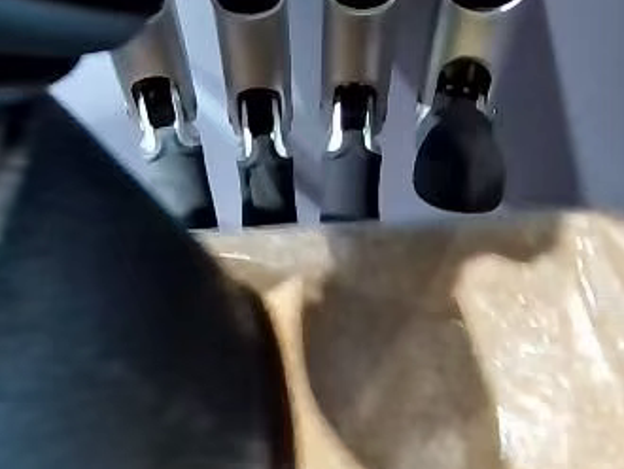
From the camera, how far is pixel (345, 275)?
roughly 125 mm
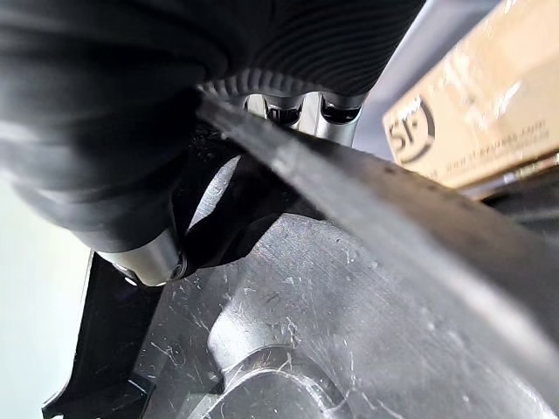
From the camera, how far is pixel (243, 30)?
roughly 56 mm
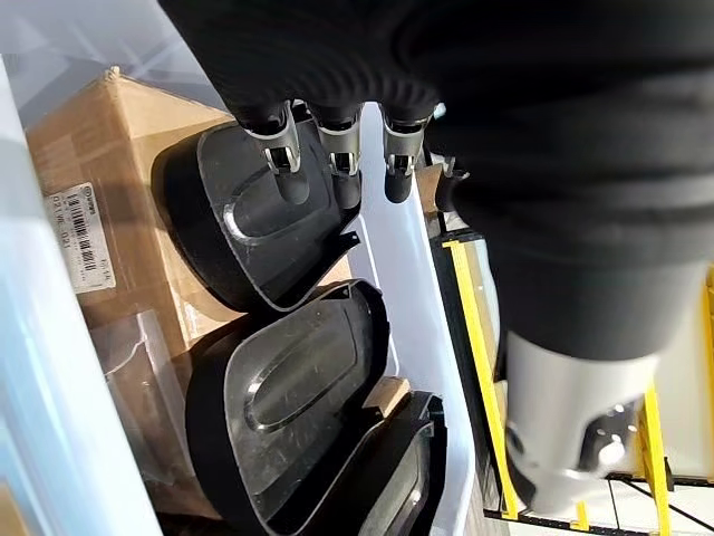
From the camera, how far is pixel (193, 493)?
roughly 265 mm
